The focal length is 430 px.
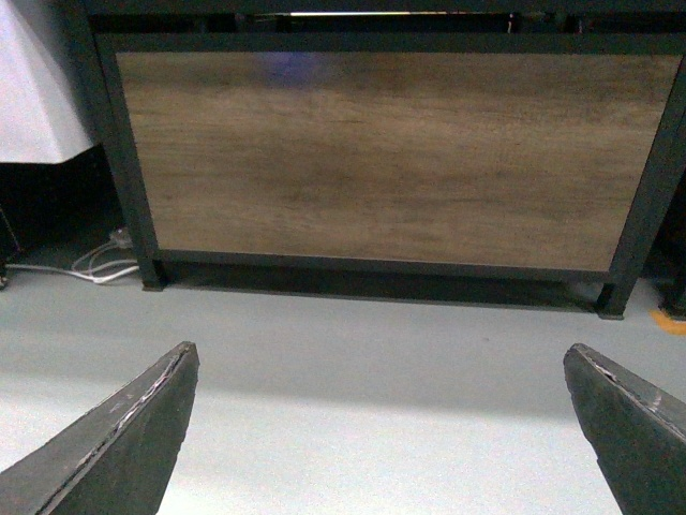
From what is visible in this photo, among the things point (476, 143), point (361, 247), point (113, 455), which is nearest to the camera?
point (113, 455)

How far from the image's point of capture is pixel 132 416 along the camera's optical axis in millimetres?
74

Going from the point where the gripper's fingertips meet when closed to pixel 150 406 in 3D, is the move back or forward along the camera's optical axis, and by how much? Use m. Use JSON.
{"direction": "back", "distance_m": 0.022}

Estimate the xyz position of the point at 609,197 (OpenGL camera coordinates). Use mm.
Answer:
(503, 122, -800)

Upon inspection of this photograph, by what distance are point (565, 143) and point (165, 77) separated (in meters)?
0.726

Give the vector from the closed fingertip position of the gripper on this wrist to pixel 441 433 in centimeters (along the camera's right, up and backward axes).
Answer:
(14.7, -24.9, -57.4)

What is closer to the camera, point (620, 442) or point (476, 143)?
point (620, 442)

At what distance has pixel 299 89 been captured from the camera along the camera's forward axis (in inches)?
29.60

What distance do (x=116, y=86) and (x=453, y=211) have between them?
2.231ft

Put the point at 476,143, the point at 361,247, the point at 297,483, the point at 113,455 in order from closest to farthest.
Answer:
the point at 113,455, the point at 297,483, the point at 476,143, the point at 361,247

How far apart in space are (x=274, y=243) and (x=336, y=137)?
27.0cm

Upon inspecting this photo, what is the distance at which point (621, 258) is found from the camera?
2.838 feet

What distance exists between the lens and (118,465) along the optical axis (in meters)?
0.071

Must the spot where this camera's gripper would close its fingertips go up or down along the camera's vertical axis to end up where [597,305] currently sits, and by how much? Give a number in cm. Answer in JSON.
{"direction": "down", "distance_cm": 7.3}

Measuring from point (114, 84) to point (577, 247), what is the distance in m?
0.948

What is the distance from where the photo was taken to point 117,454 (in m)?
0.070

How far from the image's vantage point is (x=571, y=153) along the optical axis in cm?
76.5

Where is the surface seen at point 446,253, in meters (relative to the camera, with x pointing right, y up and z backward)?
(0.217, 0.019, -0.898)

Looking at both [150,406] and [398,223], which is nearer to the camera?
[150,406]

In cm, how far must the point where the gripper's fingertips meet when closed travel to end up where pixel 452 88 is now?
72.6

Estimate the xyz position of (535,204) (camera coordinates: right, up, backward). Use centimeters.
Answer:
(37.1, 11.3, -82.1)

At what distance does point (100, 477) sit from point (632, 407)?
0.093 meters

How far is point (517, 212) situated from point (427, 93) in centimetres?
29.3

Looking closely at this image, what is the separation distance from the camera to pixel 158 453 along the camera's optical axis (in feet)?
0.269

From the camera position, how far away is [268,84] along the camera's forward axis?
0.752m

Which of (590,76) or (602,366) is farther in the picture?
(590,76)

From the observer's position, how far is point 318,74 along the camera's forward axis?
2.416ft
